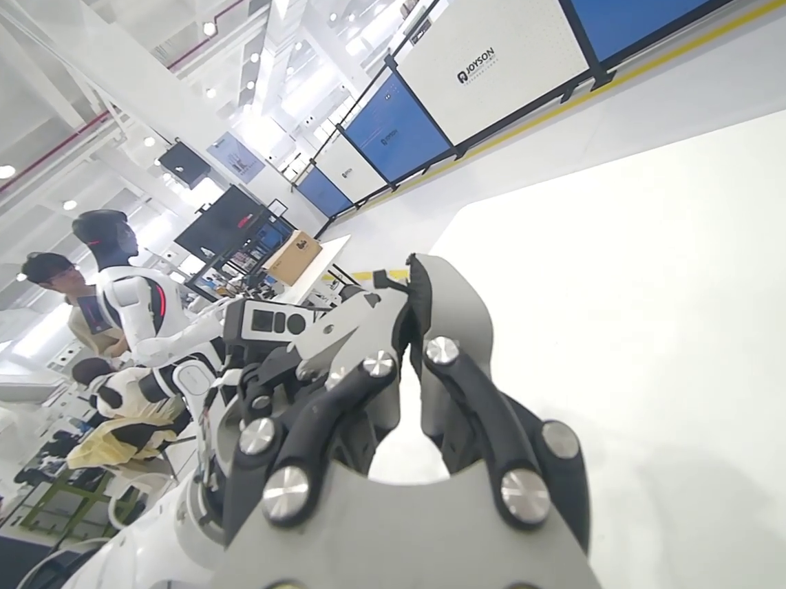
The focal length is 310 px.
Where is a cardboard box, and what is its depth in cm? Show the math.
Position in the image: (293, 256)
Opposite edges: (275, 278), (309, 236)
Size in the image = sqrt((309 - 275)^2 + (278 - 236)^2) = 54 px
Physical size: about 31.1 cm
Distance from the camera = focal length * physical size / size in the image = 310 * 31.1 / 54 = 178.5 cm
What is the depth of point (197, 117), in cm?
343.3
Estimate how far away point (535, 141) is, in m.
2.247
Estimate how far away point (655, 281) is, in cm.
29.8
